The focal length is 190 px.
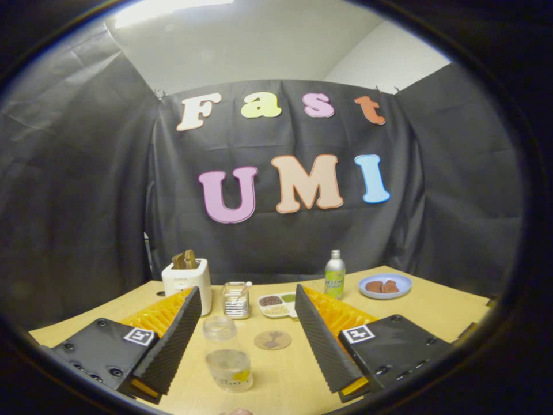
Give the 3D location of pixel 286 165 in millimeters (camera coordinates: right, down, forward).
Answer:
(55, -244, 941)

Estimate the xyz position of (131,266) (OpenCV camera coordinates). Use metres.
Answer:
(-0.652, 0.305, 0.633)

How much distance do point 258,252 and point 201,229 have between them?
31.5cm

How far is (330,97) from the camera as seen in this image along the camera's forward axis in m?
1.038

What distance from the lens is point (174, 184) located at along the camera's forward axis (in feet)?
2.951

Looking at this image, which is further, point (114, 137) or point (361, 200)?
point (361, 200)

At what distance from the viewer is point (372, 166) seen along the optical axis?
3.169 feet

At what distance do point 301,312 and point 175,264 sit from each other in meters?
0.493

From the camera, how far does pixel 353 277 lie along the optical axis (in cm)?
71.1

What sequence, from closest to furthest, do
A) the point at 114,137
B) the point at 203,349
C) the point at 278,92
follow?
the point at 203,349 → the point at 114,137 → the point at 278,92

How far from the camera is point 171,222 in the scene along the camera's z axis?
2.895ft

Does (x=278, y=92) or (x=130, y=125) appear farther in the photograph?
(x=278, y=92)

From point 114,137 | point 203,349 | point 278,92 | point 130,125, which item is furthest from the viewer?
point 278,92

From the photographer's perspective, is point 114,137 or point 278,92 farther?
point 278,92

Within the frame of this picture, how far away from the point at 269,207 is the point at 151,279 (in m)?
0.779

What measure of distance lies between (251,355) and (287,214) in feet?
2.373

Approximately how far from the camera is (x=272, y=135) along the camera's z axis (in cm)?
96.7

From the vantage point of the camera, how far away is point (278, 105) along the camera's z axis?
1.002 meters

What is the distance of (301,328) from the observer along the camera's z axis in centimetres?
37.2

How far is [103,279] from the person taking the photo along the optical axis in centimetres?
44.0

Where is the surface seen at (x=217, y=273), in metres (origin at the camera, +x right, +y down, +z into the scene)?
(-0.294, 0.385, 0.871)

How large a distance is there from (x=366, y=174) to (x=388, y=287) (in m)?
0.688

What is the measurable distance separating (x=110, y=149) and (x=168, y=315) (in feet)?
2.950
